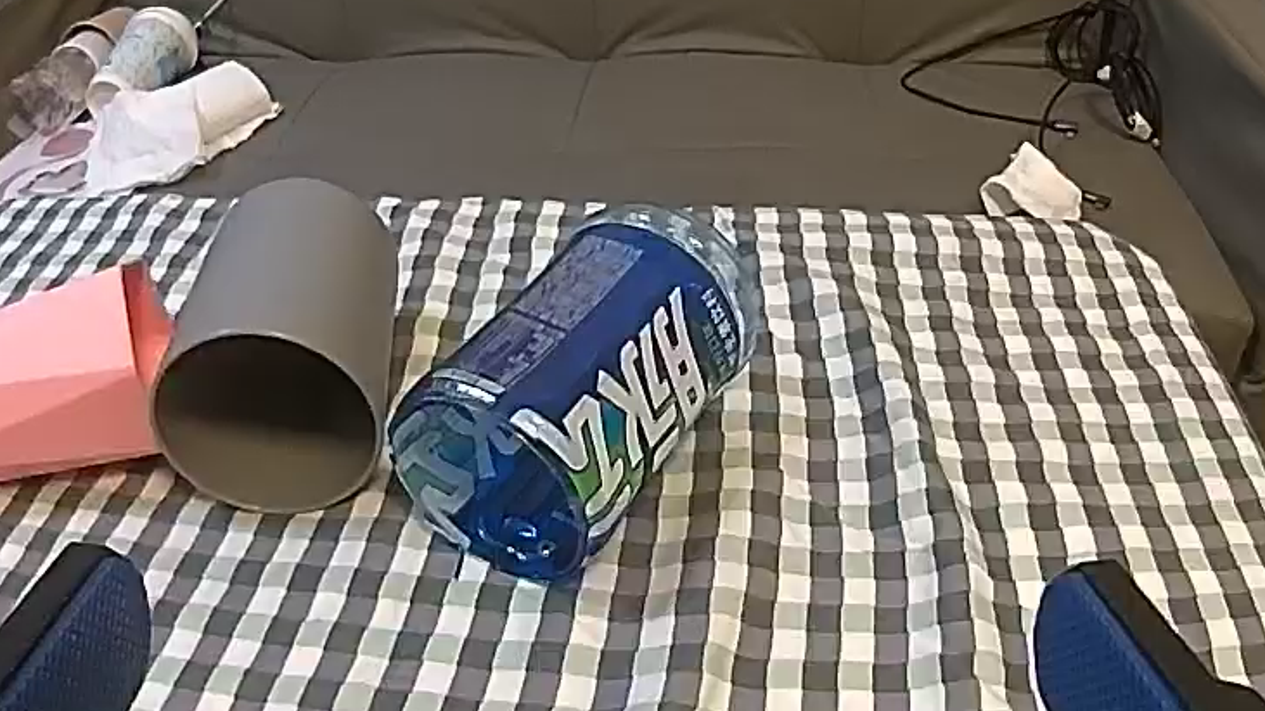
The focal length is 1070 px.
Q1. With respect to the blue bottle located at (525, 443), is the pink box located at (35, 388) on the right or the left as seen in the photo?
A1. Left

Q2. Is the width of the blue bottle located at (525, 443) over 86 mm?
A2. No

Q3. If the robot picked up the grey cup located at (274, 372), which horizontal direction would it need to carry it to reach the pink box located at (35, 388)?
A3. Left

